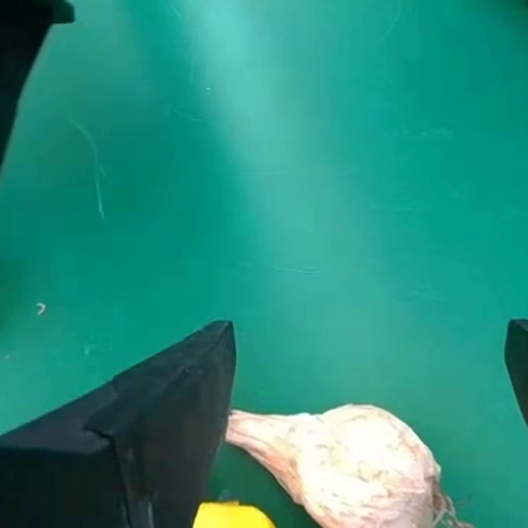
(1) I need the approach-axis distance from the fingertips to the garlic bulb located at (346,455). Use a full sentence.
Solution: To be level with the garlic bulb located at (346,455), the gripper must still advance 14 millimeters.
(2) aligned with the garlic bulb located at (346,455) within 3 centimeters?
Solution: No
